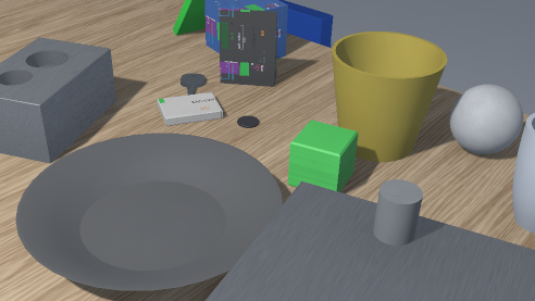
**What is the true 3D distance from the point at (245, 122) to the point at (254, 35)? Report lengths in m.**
~0.091 meters.

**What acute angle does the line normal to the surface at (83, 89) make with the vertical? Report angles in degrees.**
~90 deg.

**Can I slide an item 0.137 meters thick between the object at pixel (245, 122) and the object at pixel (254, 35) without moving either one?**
No.

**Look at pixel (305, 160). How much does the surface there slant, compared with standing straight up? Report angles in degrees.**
~0 deg.

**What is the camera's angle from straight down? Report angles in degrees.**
~58 deg.

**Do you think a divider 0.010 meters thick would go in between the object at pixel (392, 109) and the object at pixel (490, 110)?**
Yes.

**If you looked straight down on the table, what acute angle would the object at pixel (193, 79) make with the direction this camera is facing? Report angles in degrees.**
~0 deg.

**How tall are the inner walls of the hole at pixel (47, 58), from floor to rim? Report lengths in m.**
~0.013 meters.

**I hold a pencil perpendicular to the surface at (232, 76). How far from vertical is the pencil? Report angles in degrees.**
~90 deg.

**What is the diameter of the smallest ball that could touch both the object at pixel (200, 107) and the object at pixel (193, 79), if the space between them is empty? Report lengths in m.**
~0.009 meters.

